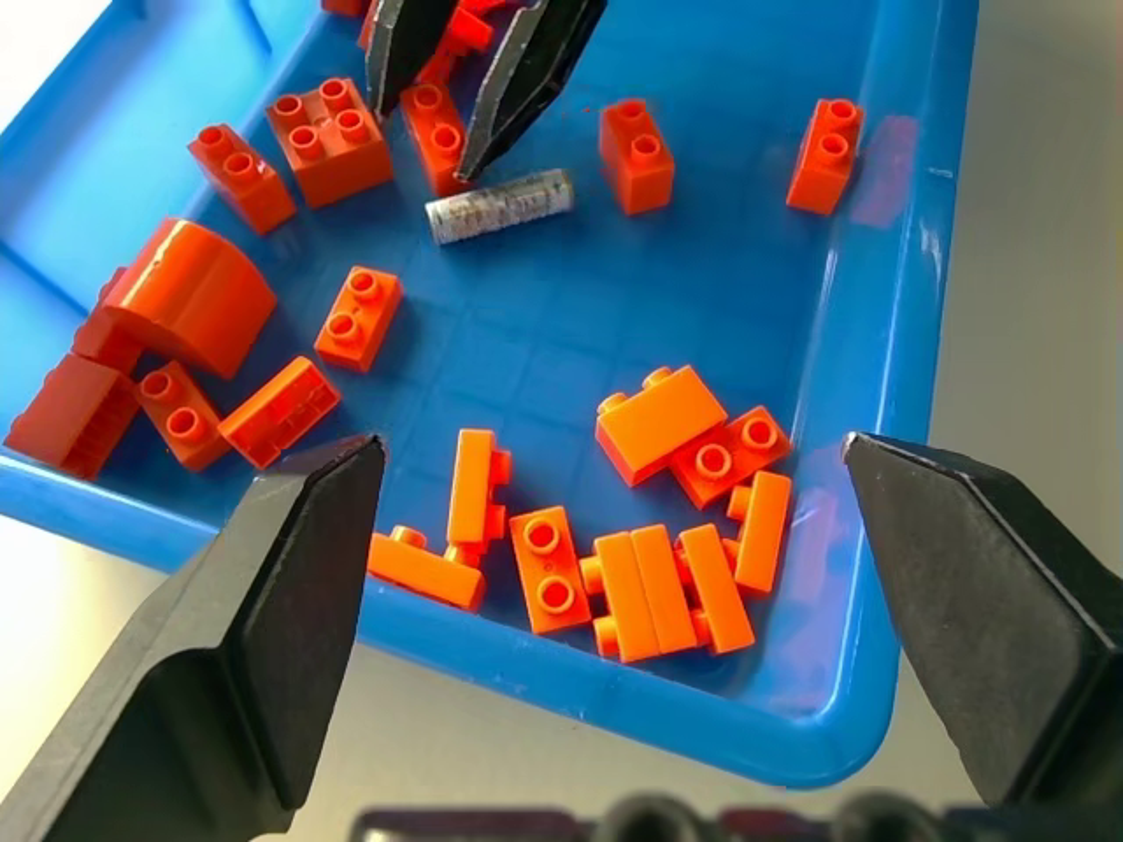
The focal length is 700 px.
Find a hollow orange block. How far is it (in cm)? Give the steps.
Pixel: (641, 428)
Edge pixels: (605, 452), (704, 386)
Apparent span = sqrt((704 - 605)**2 + (452 - 386)**2) = 119 px
Real span ~ 3.1 cm
Distance = focal length * real span / apparent span = 700 * 3.1 / 119 = 18.2 cm
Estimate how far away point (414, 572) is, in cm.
15.9
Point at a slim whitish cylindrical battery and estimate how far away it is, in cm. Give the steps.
Pixel: (544, 193)
Edge pixels: (430, 225), (570, 187)
Apparent span = sqrt((570 - 430)**2 + (225 - 187)**2) = 145 px
Real span ~ 4.4 cm
Distance = focal length * real span / apparent span = 700 * 4.4 / 145 = 21.2 cm
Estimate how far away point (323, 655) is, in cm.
7.7
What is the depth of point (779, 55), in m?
0.244
